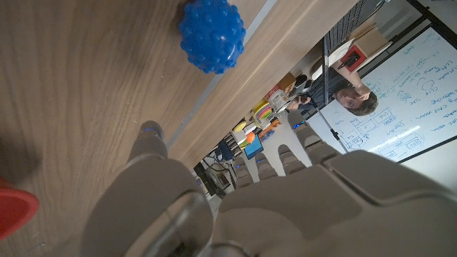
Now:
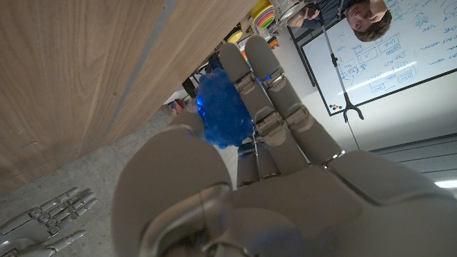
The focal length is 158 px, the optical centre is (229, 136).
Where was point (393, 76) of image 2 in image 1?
[400, 143]
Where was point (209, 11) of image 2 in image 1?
[217, 118]
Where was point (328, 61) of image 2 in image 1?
[329, 135]
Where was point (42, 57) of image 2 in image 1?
[78, 172]
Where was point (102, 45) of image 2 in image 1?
[128, 155]
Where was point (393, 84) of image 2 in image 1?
[404, 151]
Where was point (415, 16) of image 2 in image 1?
[397, 94]
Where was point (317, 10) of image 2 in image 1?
[308, 97]
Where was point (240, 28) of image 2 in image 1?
[244, 120]
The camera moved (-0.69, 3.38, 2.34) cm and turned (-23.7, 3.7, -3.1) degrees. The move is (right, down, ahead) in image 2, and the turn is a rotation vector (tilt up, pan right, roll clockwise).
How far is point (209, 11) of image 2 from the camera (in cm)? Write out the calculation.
In image 1: (217, 118)
Lens distortion: small, but non-square pixels can throw off triangulation
Estimated depth ≈ 33.1 cm
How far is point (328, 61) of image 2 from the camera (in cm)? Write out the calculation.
In image 1: (329, 135)
Lens distortion: small, but non-square pixels can throw off triangulation
Estimated depth ≈ 160.7 cm
